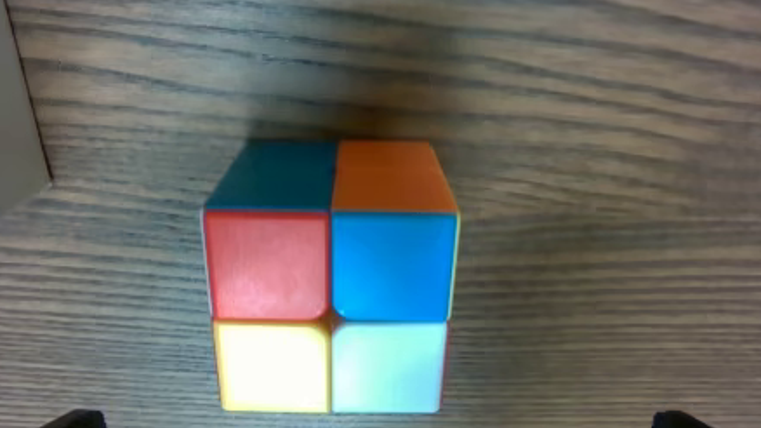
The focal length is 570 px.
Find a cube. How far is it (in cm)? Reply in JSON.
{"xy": [386, 354], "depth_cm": 12.0}
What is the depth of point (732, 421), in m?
0.195
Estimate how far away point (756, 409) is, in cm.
19.3
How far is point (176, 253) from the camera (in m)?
0.165
